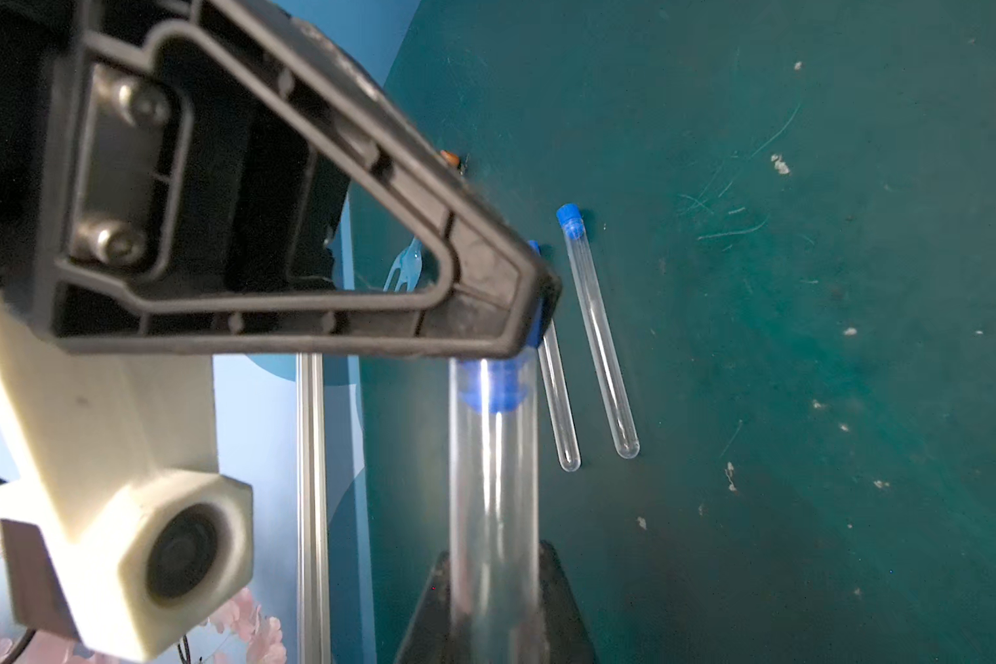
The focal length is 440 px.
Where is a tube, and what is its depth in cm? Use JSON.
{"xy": [570, 217], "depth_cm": 29.8}
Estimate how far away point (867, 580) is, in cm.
16.6
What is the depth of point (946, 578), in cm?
14.9
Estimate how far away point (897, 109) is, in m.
0.171
